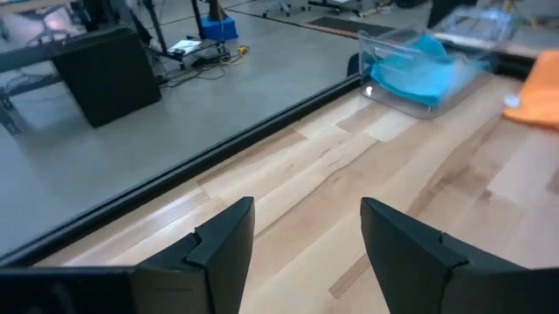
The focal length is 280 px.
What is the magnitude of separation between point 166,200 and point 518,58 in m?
0.68

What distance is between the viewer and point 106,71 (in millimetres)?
2086

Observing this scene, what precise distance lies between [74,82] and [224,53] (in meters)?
1.58

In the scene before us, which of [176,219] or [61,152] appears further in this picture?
[61,152]

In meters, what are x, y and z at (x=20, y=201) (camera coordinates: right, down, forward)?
(-1.532, 0.249, 1.640)

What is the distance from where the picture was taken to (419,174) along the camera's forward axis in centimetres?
35.8

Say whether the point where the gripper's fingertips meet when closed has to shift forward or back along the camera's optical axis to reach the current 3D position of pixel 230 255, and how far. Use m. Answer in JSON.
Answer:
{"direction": "back", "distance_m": 0.036}

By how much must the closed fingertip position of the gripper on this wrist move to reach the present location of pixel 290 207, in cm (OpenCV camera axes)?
(0.0, 3.7, 22.4)

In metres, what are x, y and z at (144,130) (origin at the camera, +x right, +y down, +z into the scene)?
(-1.044, -0.222, 2.140)

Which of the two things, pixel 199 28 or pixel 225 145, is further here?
pixel 199 28

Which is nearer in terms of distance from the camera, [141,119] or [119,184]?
[119,184]

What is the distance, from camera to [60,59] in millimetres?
1861

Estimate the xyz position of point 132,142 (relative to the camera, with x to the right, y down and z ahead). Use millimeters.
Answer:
(-1077, -122, 2025)

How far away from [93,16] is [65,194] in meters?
1.63

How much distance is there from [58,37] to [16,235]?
1935 millimetres

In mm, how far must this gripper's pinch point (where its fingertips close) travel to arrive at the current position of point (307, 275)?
182

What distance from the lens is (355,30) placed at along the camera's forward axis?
349.8cm

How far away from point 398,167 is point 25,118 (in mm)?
3185

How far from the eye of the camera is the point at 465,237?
284 millimetres

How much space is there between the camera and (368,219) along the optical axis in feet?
0.32

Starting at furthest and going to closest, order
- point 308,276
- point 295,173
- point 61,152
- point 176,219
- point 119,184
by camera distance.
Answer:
point 61,152 → point 119,184 → point 295,173 → point 176,219 → point 308,276

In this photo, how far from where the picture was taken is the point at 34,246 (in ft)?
0.98

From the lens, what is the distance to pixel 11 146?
212.2 centimetres

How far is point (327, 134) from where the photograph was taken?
43.9 cm

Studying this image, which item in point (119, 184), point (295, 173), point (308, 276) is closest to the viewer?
point (308, 276)

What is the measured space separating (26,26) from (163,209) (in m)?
3.10

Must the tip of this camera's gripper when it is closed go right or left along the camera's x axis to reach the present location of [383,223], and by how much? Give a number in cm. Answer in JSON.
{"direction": "right", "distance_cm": 2.0}
